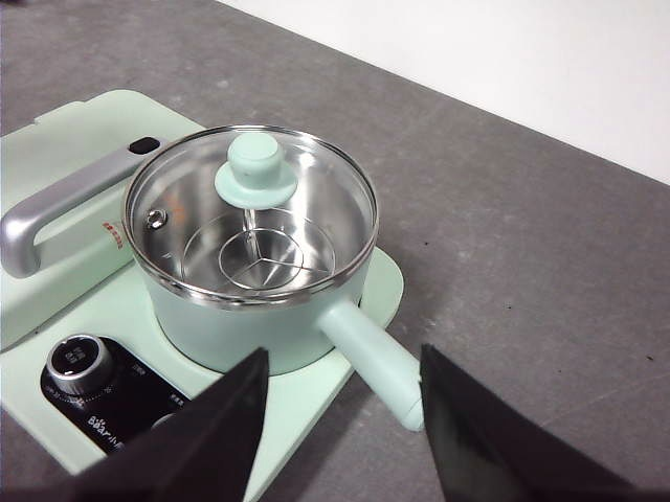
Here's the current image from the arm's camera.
**Question:** Check whether the distance from the camera to the point at (24, 424) exceeds 600 millimeters.
**Answer:** No

**Question:** the camera and the point at (161, 395) less than 100 millimeters apart?
**Answer:** No

**Question:** camera to the point at (240, 456) distance pls
Give it in millimeters.
**Answer:** 98

**Question:** How far off is the point at (119, 478) from whoever took this picture in millimeters?
**Answer:** 69

